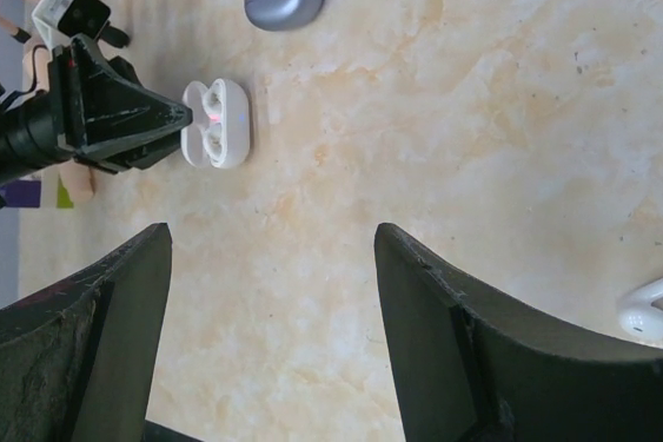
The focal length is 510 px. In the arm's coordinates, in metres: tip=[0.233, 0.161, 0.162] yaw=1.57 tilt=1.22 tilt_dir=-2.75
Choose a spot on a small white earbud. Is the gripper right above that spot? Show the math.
Small white earbud: at (644, 321)
Going straight down, the gripper lands at: (494, 241)
Offset right in the picture ~ 0.061 m
Offset up in the picture ~ -0.033 m
Picture right, in the arm's axes = (cos(yaw), sin(yaw)) = (cos(1.57), sin(1.57)) = (0.001, 1.000)
Picture up, in the arm's axes = (-sin(yaw), cos(yaw)) = (-1.000, 0.001)
Move = offset right * picture right + offset up * picture up = 0.061 * (0.001, 1.000) + (-0.033) * (-1.000, 0.001) = (0.033, 0.061) m
Target = tip + move = (0.233, 0.161) + (0.033, 0.061) = (0.266, 0.222) m
Length of the move = sqrt(0.033**2 + 0.061**2) = 0.069 m
Lined up (within 0.02 m)? 0.069 >= 0.02, so no
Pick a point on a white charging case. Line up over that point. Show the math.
White charging case: at (218, 132)
Going straight down, the gripper lands at: (494, 241)
Offset right in the picture ~ -0.190 m
Offset up in the picture ~ 0.083 m
Picture right, in the arm's axes = (cos(yaw), sin(yaw)) = (cos(1.57), sin(1.57)) = (0.001, 1.000)
Picture up, in the arm's axes = (-sin(yaw), cos(yaw)) = (-1.000, 0.001)
Move = offset right * picture right + offset up * picture up = -0.190 * (0.001, 1.000) + 0.083 * (-1.000, 0.001) = (-0.083, -0.190) m
Target = tip + move = (0.233, 0.161) + (-0.083, -0.190) = (0.150, -0.029) m
Length of the move = sqrt((-0.083)**2 + (-0.190)**2) = 0.207 m
Lined up already (within 0.02 m)? 0.207 >= 0.02, so no
